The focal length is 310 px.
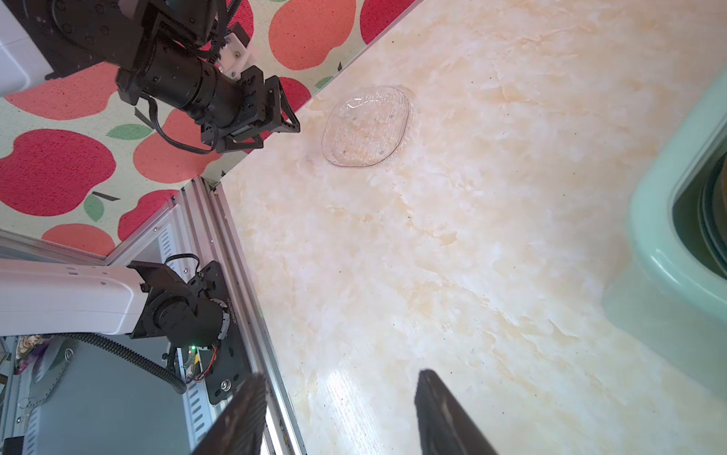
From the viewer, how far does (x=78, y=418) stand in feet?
1.66

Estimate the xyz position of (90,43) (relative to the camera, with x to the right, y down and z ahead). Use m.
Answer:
(-0.209, -0.131, 0.211)

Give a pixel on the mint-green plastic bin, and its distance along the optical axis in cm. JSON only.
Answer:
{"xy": [673, 255], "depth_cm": 14.9}

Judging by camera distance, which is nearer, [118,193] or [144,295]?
[144,295]

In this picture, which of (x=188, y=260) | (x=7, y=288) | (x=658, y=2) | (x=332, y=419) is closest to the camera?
(x=7, y=288)

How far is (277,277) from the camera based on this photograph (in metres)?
0.46

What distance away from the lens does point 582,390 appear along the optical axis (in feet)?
0.97

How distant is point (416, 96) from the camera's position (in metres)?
0.48

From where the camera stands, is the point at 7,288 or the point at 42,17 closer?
the point at 42,17

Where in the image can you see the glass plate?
[366, 126]

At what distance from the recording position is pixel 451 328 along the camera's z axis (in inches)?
13.82

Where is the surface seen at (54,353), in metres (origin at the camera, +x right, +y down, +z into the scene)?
(-0.627, 0.238, 0.582)

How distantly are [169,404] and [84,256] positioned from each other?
386mm

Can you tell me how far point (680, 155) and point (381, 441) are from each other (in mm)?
331

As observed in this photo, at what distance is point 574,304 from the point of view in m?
0.32

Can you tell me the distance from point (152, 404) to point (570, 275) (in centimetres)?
59.0

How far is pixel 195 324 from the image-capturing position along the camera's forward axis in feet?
1.27

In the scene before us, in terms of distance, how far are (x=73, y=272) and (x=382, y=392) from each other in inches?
13.42

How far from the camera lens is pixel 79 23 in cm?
20.3
